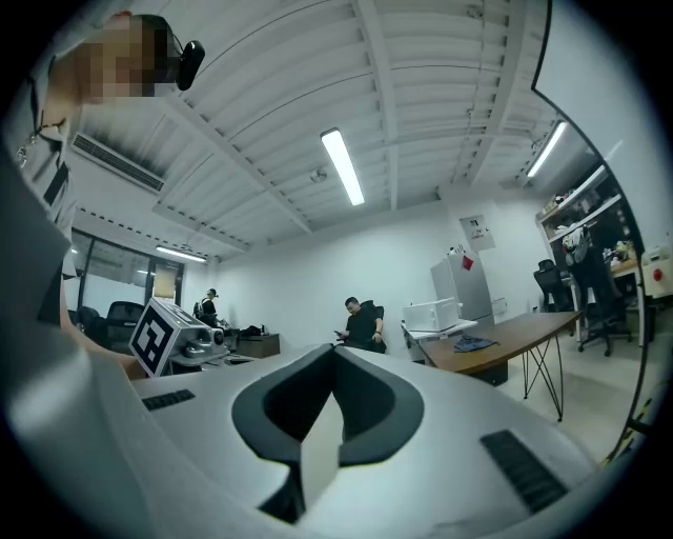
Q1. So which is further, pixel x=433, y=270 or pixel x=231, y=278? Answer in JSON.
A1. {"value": "pixel x=231, y=278"}

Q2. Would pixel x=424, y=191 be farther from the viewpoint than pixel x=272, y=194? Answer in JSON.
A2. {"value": true}

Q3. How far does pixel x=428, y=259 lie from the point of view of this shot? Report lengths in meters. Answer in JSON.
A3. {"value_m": 2.27}

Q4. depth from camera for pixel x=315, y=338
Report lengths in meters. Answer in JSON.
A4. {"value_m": 2.62}

